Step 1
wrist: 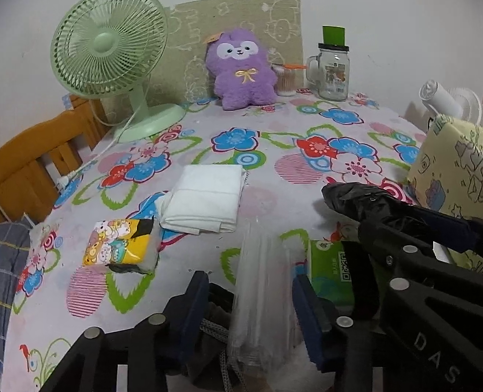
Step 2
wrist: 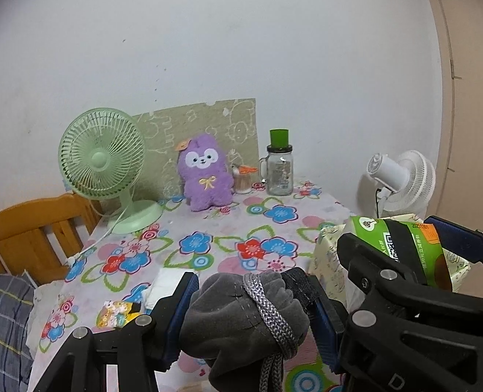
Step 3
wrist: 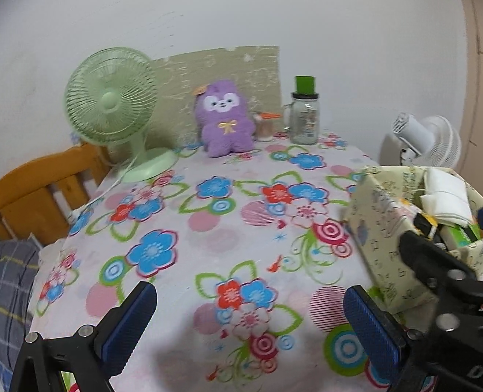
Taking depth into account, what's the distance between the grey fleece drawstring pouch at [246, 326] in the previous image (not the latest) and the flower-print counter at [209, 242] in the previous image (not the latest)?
About 40.1 centimetres
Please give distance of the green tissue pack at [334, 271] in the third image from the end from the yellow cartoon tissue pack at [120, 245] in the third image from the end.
About 16.9 centimetres
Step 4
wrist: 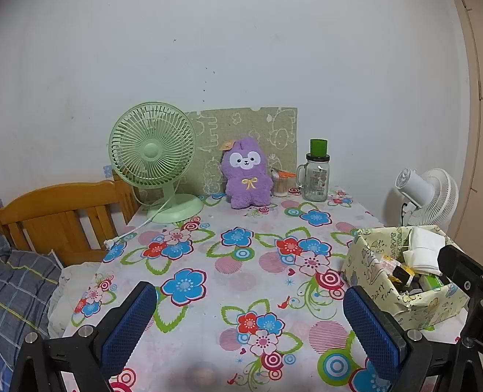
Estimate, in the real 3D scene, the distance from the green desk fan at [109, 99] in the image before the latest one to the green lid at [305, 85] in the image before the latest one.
About 45.4 centimetres
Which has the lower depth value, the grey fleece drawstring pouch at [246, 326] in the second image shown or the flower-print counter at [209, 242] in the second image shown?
The grey fleece drawstring pouch
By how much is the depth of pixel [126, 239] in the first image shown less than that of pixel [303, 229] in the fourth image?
35.3 centimetres
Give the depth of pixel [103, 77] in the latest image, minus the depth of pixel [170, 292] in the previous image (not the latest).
34.4 centimetres
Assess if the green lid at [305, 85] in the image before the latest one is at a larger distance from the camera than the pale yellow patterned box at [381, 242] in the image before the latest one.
Yes
